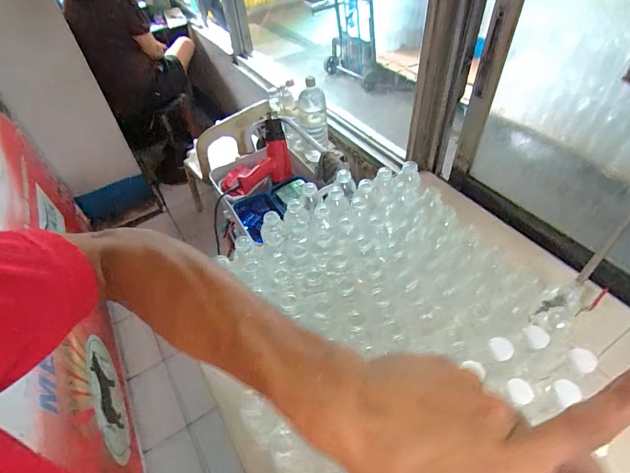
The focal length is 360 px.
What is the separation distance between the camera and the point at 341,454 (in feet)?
0.637

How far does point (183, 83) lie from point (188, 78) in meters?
0.049

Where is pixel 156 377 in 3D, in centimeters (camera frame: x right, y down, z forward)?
(-64.4, 57.2, 147.0)

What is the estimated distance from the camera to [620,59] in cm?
203.4

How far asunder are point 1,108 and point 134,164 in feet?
2.094

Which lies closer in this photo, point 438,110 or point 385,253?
point 385,253

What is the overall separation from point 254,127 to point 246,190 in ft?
1.262

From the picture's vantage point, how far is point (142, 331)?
1519 mm

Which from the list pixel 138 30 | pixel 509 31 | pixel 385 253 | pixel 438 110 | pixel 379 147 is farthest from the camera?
pixel 138 30

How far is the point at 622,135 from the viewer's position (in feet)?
7.113

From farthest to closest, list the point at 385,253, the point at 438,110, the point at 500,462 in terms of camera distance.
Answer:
the point at 438,110 > the point at 385,253 > the point at 500,462

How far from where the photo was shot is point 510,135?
891 mm

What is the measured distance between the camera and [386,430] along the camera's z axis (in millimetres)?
190

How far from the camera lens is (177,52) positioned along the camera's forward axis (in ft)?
6.568

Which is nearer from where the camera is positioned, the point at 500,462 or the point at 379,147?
the point at 500,462

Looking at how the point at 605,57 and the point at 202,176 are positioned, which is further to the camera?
the point at 605,57

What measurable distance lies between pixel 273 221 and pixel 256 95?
4.457 ft

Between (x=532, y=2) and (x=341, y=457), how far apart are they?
105.18 inches

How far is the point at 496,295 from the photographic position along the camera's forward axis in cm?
60.2

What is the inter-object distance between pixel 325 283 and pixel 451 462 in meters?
0.457

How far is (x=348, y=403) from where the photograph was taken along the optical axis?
0.643 feet

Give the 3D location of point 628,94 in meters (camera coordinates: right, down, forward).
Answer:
(1.652, -0.752, 1.960)

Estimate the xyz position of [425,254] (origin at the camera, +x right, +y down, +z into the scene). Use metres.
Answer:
(0.199, 0.032, 0.663)
